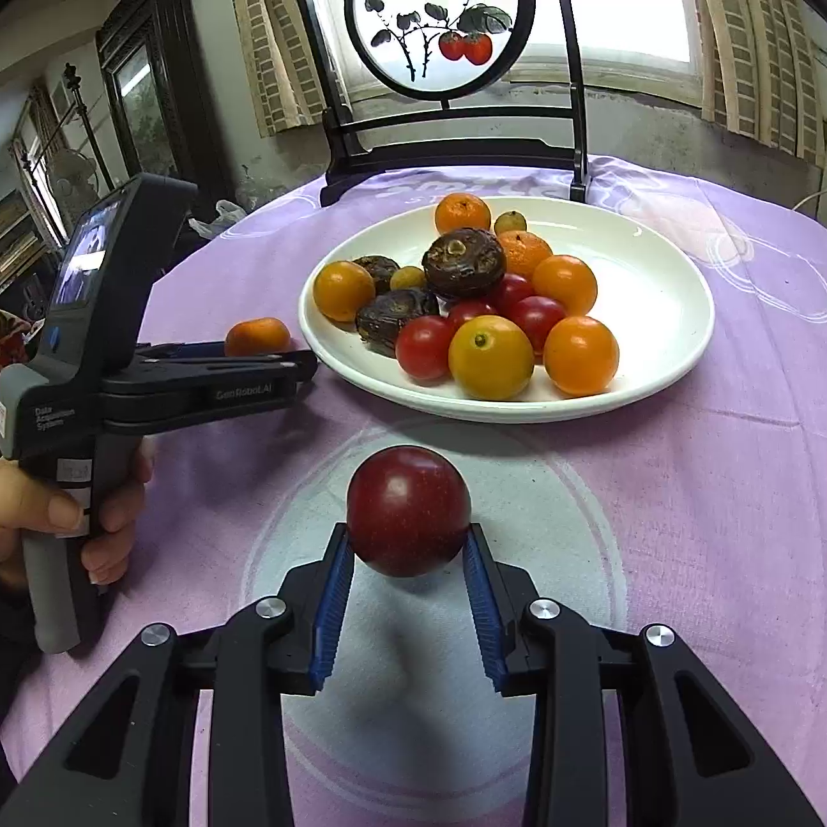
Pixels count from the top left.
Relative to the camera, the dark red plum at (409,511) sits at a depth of 10 centimetres.
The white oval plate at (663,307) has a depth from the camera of 20 centimetres.
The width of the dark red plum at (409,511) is 4 centimetres.
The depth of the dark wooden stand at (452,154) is 42 centimetres.
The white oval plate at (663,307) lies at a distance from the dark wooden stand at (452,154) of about 38 centimetres.
